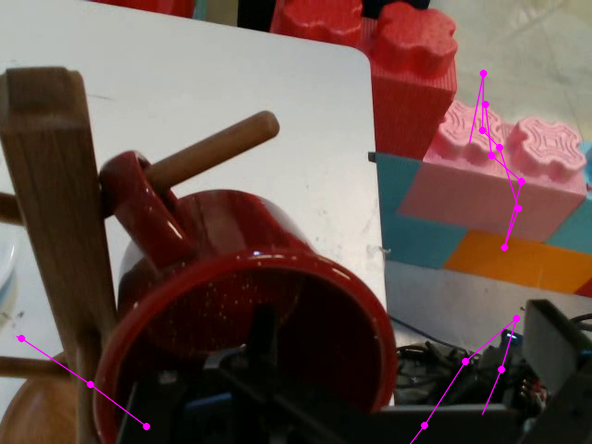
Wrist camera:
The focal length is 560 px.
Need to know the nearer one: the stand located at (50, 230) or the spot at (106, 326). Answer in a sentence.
The stand located at (50, 230) is closest.
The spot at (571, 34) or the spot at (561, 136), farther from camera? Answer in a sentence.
I'd go with the spot at (571, 34).
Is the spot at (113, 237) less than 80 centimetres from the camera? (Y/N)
Y
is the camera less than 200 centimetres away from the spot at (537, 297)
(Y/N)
Y
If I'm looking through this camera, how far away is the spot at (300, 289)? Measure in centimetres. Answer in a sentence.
I'd say 25.6 centimetres.
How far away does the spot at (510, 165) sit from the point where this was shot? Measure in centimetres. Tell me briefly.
95.3 centimetres or so.
